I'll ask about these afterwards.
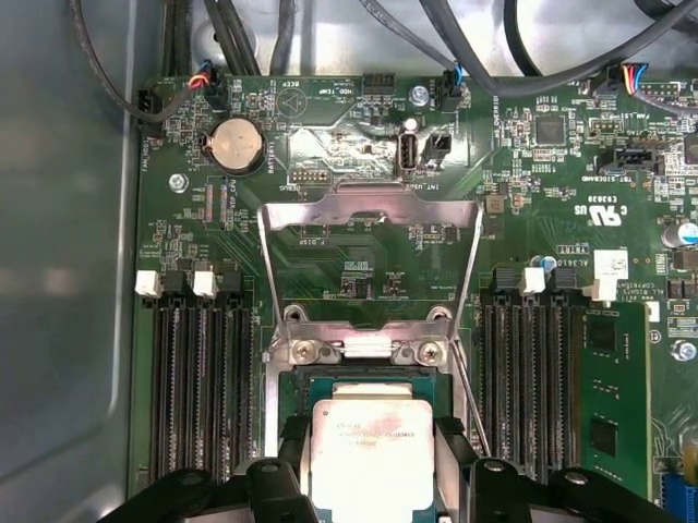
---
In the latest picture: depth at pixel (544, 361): 16.1 cm.
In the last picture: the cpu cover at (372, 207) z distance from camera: 16.8 cm.
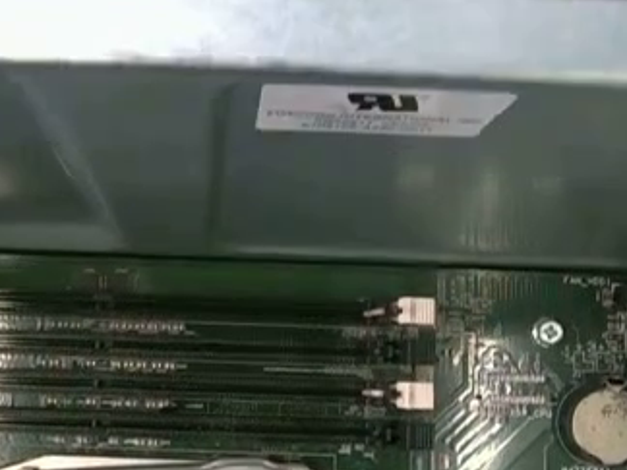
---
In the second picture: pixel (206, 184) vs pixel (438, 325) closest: Pixel (206, 184).
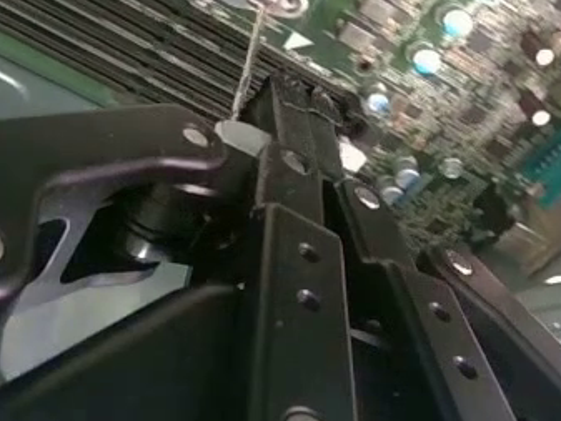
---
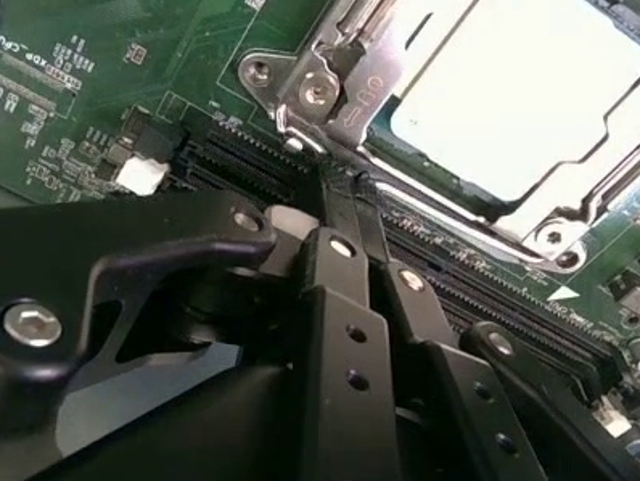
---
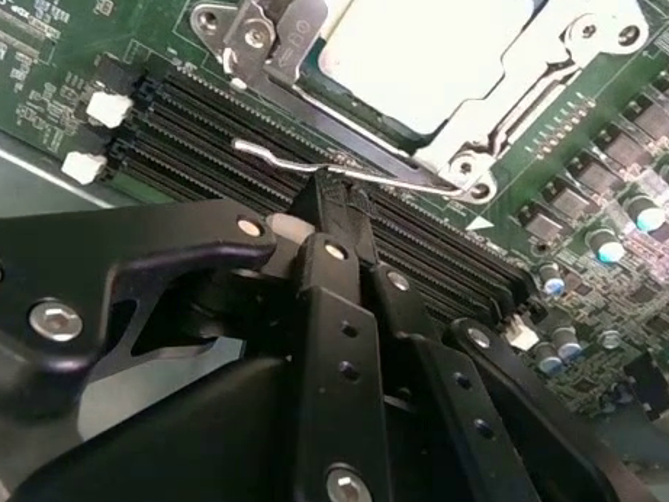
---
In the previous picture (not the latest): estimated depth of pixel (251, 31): 13.7 cm.
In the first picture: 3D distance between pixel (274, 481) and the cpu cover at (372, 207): 10.3 cm.
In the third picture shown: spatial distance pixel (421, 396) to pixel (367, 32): 13.9 cm.
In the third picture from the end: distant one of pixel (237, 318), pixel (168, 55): Pixel (168, 55).
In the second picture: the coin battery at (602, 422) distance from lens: 20.6 cm.
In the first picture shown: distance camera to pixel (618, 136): 16.9 cm.
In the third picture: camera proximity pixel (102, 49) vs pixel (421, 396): Pixel (421, 396).
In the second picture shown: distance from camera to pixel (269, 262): 19.7 cm.
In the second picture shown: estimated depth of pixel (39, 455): 18.8 cm.
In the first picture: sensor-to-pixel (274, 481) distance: 10.1 cm.
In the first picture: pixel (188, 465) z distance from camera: 16.1 cm.
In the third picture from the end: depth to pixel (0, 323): 7.0 cm.
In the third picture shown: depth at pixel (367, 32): 19.8 cm.
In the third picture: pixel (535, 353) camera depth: 10.6 cm.
